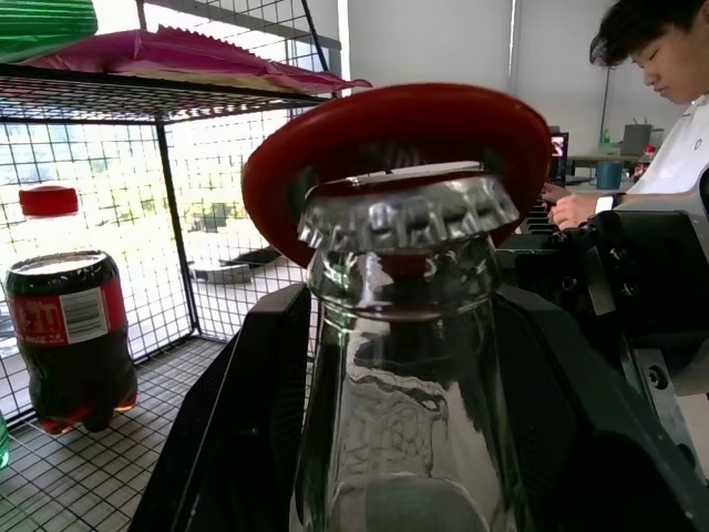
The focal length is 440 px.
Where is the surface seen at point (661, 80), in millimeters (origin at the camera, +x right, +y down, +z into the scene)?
(653, -395, 927)

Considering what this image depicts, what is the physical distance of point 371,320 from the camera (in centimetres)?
7.0

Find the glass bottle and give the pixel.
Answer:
(404, 367)

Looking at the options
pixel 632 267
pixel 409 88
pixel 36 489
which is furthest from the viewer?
pixel 36 489

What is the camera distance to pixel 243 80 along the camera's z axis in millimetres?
196

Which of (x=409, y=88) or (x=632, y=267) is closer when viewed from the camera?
(x=409, y=88)

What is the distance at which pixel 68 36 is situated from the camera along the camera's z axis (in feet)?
0.425

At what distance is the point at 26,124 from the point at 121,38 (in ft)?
0.790

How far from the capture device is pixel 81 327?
26.3 centimetres

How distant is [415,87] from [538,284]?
0.103 m

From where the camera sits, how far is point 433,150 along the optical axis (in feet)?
0.224

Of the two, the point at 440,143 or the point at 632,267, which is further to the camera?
the point at 632,267

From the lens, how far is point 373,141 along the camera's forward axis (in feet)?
0.215

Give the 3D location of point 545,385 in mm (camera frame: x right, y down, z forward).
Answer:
(29, 18, 66)

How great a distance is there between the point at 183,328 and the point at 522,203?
15.99 inches

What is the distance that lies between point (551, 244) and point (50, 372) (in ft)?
0.952

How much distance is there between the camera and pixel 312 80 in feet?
0.752

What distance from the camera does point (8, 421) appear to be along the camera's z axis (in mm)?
292
